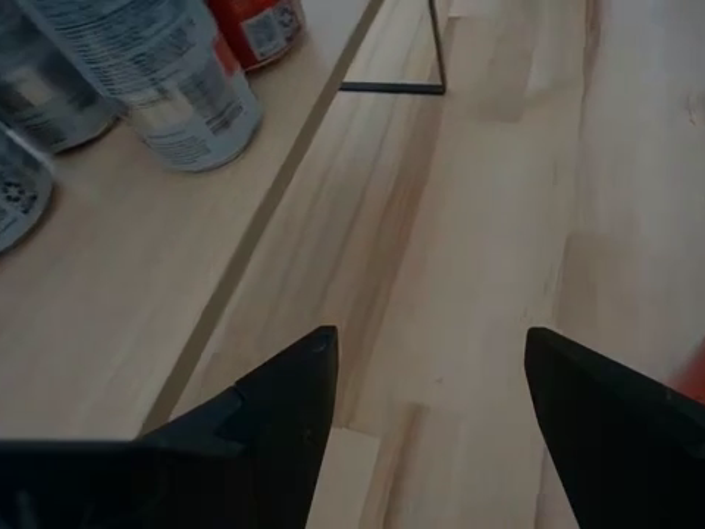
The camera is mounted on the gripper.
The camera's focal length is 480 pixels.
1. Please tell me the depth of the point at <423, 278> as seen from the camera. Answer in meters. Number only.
0.337
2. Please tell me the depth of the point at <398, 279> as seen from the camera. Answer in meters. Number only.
0.342
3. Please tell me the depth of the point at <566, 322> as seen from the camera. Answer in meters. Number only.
0.291
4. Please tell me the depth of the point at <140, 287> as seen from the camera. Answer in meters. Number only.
0.203
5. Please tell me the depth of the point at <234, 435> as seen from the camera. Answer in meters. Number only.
0.060
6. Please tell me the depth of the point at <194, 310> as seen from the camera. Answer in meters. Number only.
0.190
